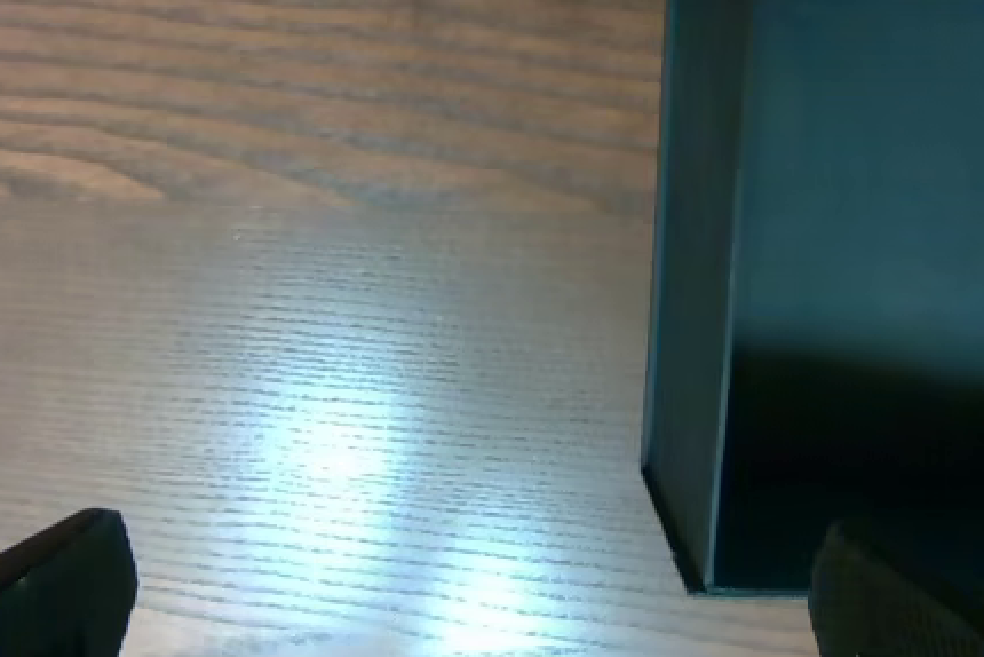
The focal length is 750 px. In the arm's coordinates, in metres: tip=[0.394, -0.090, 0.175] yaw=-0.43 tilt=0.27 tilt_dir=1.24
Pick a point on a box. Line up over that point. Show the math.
Box: pixel (921, 360)
Where the gripper would land: (479, 287)
Gap right in the picture ≈ 0.164 m
Gap up in the picture ≈ -0.025 m
Picture right, in the arm's axes = (cos(yaw), sin(yaw)) = (cos(-0.43), sin(-0.43)) = (0.909, -0.417)
Picture up, in the arm's axes = (-sin(yaw), cos(yaw)) = (0.417, 0.909)
Move = gap right × picture right + gap up × picture up = 0.164 × (0.909, -0.417) + (-0.025) × (0.417, 0.909) = (0.139, -0.091) m
New position = tip + move = (0.394, -0.090) + (0.139, -0.091) = (0.533, -0.181) m
Distance to move = √(0.139² + (-0.091)²) = 0.166 m
Already lined up (within 0.02 m)? 0.166 ≥ 0.02, so no
